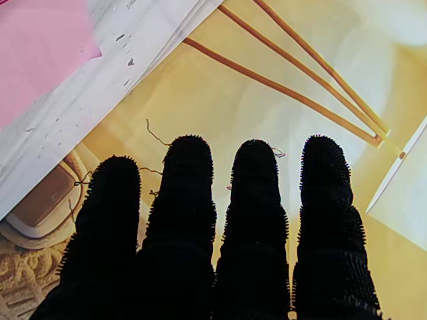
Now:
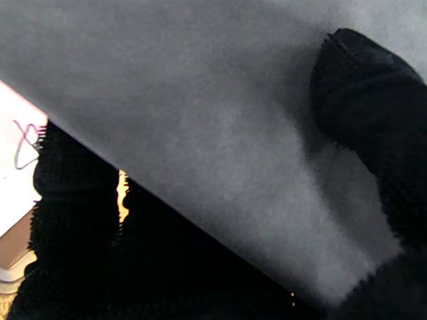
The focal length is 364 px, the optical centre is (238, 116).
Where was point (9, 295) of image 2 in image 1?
[38, 250]
